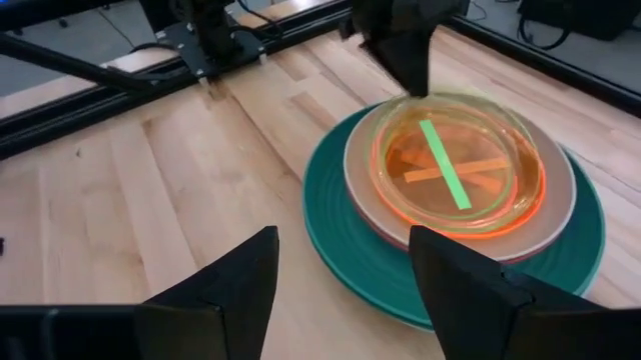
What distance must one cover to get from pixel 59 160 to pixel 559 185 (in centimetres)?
58.4

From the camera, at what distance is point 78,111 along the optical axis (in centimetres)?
47.8

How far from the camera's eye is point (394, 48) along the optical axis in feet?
0.95

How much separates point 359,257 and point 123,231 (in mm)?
260

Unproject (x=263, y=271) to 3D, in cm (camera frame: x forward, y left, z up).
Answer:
(8.3, 1.4, -2.3)

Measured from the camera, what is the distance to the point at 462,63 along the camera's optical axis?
50.3 centimetres

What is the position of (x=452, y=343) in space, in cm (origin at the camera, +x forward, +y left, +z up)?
(8.1, -3.3, -4.1)

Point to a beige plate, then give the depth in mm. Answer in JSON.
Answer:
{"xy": [556, 190], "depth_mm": 278}

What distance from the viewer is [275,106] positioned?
472 millimetres

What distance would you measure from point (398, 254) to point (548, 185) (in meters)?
0.15

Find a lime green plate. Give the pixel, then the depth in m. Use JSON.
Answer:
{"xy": [502, 113], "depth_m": 0.331}

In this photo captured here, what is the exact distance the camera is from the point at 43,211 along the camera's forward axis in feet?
1.25

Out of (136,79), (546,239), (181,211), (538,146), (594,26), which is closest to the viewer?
(546,239)

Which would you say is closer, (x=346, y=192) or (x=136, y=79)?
(x=346, y=192)

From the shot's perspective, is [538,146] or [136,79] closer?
[538,146]

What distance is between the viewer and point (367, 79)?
495 mm

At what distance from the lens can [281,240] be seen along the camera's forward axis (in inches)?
13.02

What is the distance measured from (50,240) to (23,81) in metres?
0.38

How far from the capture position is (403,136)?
13.37 inches

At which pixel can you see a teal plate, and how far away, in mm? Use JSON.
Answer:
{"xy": [331, 209], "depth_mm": 305}
